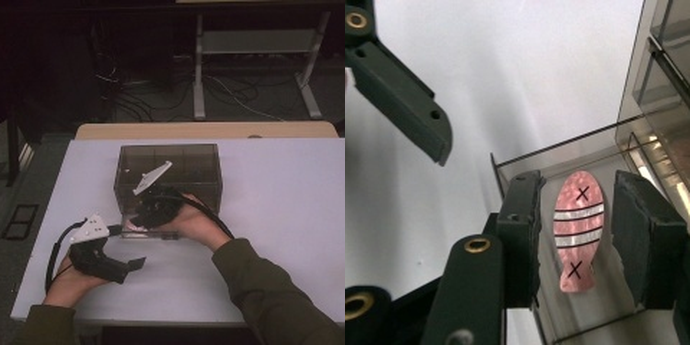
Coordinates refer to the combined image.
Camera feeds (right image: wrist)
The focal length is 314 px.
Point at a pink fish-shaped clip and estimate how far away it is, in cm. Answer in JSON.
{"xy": [575, 230], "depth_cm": 13.6}
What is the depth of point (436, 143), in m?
0.10
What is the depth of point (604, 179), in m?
0.16
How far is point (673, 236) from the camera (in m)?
0.07
